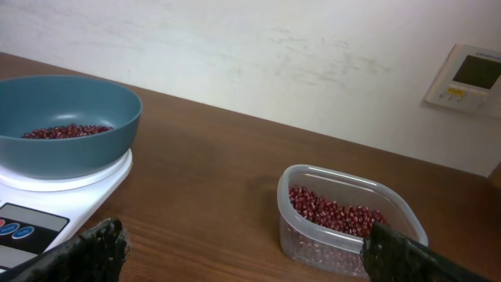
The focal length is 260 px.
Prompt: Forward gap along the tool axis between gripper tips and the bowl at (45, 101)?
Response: 255 mm

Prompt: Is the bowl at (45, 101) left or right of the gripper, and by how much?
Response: left 273 mm

